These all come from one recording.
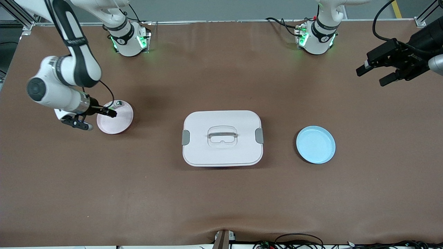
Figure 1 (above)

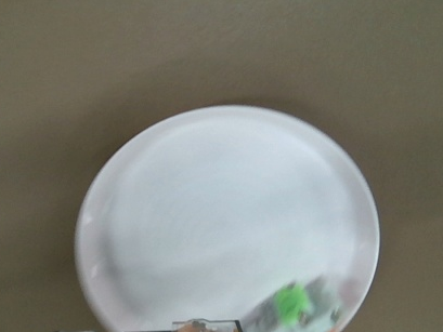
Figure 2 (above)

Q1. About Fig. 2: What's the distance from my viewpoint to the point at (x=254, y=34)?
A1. 243 millimetres

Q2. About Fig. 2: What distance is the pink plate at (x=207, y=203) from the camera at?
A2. 264 millimetres

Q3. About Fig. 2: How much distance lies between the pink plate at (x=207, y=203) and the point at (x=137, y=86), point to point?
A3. 83 millimetres

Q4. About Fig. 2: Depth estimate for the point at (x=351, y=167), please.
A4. 254 millimetres

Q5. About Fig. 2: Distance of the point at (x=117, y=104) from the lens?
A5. 248 millimetres

